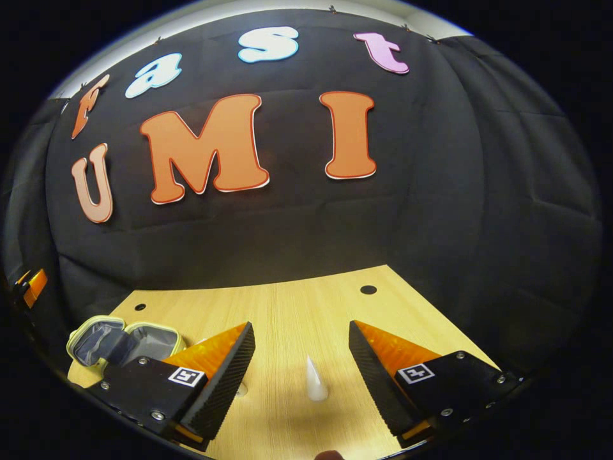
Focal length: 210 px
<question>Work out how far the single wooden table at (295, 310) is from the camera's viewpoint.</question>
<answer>53.2 centimetres</answer>
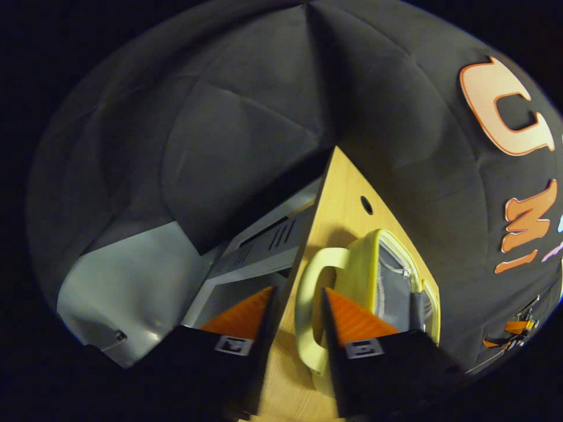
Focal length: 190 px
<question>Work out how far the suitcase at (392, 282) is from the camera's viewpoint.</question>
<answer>25.9 centimetres</answer>
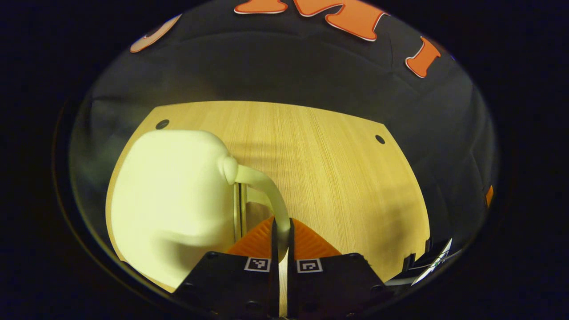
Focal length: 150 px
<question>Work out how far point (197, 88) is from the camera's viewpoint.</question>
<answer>32.9 centimetres</answer>
